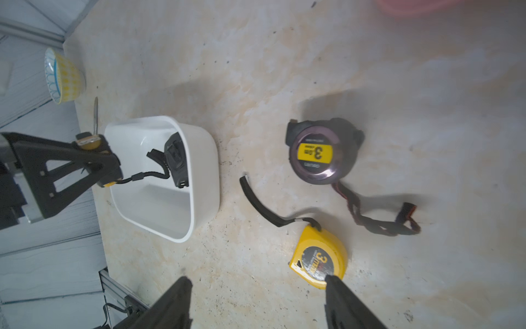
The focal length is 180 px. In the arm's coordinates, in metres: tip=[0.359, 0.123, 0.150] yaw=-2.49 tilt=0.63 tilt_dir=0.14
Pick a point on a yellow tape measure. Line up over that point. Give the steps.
Yellow tape measure: pixel (320, 259)
Going straight down, the gripper lands at: (326, 204)
Gap right in the image ≈ 0.002 m
Gap up in the image ≈ -0.050 m
Image right, in the arm's axes = (cos(yaw), sin(yaw)) = (cos(-2.49), sin(-2.49)) = (-0.795, -0.606)
Image up, in the arm's axes = (-sin(yaw), cos(yaw)) = (0.606, -0.795)
Move = gap right × image right + gap up × image up = 0.002 × (-0.795, -0.606) + (-0.050) × (0.606, -0.795) = (-0.032, 0.039) m
Goal = tip + move = (0.359, 0.123) + (-0.032, 0.039) = (0.327, 0.162) m
Length of the move = √((-0.032)² + 0.039²) = 0.050 m
Lined up to begin with (within 0.02 m)? 0.050 ≥ 0.02, so no
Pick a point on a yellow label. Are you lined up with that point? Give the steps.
Yellow label: pixel (321, 152)
Going straight down, the gripper lands at: (326, 204)
Gap right in the image ≈ 0.002 m
Gap up in the image ≈ 0.057 m
Image right, in the arm's axes = (cos(yaw), sin(yaw)) = (cos(-2.49), sin(-2.49)) = (-0.795, -0.606)
Image up, in the arm's axes = (-sin(yaw), cos(yaw)) = (0.606, -0.795)
Move = gap right × image right + gap up × image up = 0.002 × (-0.795, -0.606) + 0.057 × (0.606, -0.795) = (0.033, -0.047) m
Goal = tip + move = (0.359, 0.123) + (0.033, -0.047) = (0.392, 0.076) m
Length of the move = √(0.033² + (-0.047)²) = 0.057 m
Lined up (within 0.02 m)? 0.057 ≥ 0.02, so no
